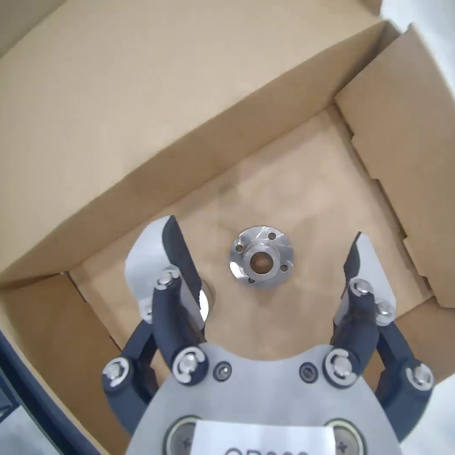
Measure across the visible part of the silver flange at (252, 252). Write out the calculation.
Physical size ≈ 5.7 cm
Edges: (232, 244), (291, 269)
Apparent size = √((291 - 232)² + (269 - 244)²) = 64 px
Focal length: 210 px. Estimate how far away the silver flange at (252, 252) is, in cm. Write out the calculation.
Depth = focal length · physical size / apparent size = 210 · 5.7 / 64 = 18.7 cm
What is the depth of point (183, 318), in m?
0.078
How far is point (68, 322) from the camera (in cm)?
16.0
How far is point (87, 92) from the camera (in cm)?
13.2
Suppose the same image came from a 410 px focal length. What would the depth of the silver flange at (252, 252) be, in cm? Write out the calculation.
Depth = focal length · physical size / apparent size = 410 · 5.7 / 64 = 36.5 cm
